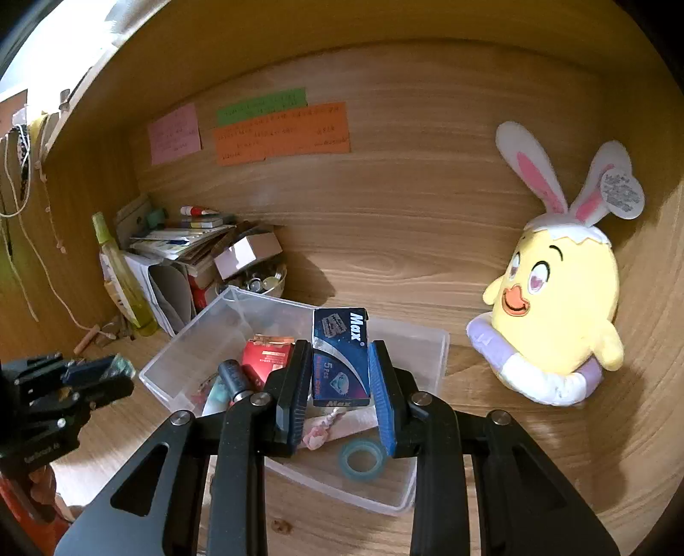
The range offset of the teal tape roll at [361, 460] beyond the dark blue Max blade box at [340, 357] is 0.063 m.
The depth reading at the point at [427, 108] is 0.227 m.
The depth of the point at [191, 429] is 0.061 m.
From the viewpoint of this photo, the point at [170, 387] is 0.225 m away.
